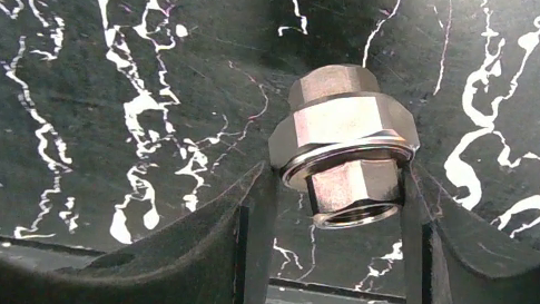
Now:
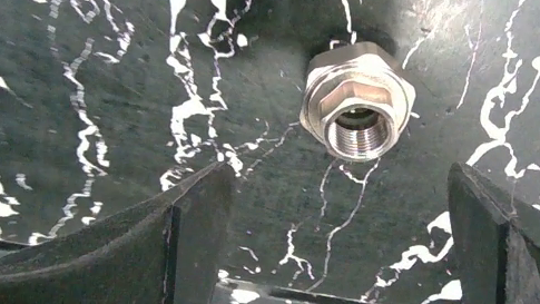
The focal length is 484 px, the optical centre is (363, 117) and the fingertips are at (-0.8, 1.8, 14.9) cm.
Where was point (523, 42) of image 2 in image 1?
[505, 19]
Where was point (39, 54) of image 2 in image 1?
out of view
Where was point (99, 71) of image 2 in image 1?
[40, 69]
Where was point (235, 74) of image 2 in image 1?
[181, 66]
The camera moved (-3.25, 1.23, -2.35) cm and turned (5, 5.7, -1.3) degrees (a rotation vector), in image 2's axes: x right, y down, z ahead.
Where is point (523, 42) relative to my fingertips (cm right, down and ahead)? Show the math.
Same point in image 1: (505, 19)
Lens distortion: small
With the camera's turn undone = (505, 19) rotated by (-5, -5.7, 1.3) degrees = (454, 67)
Parallax in x = 454 - 523 = -69 px
Pixels from centre = 454 - 363 = 91 px
Depth = (focal length * move right - pixels from centre * move ahead) / parallax = (484 * (-3.25) - 91 * (-2.35)) / (-69) = (-1573 - (-213.85)) / (-69) = -1359.15 / (-69) = 19.7 cm
Right of the camera = (x - centre x) * depth / focal length = (523 - 363) * 19.7 / 484 = 6.5 cm
Down from the camera = (y - centre y) * depth / focal length = (42 - 117) * 19.7 / 484 = -3.1 cm
From the fingertips = (right, down, depth) - fingertips = (6.5, -3.1, 19.7) - (-0.8, 1.8, 14.9) = (7.3, -4.9, 4.8) cm
Would the fingertips close on that exact spot? no
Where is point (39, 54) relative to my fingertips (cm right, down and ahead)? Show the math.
Same point in image 1: out of view, so can't triangulate
Estimated depth ≈ 18.2 cm
Right of the camera = (x - centre x) * depth / focal length = (39 - 363) * 18.2 / 484 = -12.2 cm
Down from the camera = (y - centre y) * depth / focal length = (54 - 117) * 18.2 / 484 = -2.4 cm
From the fingertips = (right, down, depth) - fingertips = (-12.2, -2.4, 18.2) - (-0.8, 1.8, 14.9) = (-11.4, -4.2, 3.3) cm
Would the fingertips close on that exact spot? no
